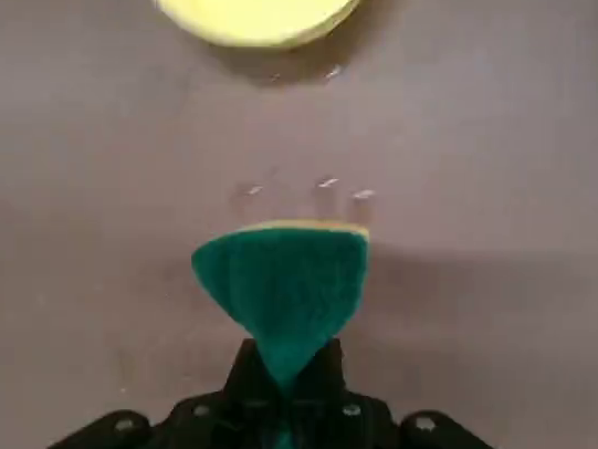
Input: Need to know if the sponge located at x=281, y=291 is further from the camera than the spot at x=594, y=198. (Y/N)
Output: N
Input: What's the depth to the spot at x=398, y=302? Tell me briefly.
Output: Somewhere near 8.9 inches.
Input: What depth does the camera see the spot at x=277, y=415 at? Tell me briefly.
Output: Roughly 4.4 inches from the viewpoint.
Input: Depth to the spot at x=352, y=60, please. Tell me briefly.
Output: About 8.7 inches.
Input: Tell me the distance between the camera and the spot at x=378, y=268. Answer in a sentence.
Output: The camera is 8.9 inches from the spot at x=378, y=268.
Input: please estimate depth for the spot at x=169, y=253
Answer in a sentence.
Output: It's 9.9 inches away.
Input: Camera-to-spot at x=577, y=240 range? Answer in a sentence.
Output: It's roughly 8.0 inches from the lens.
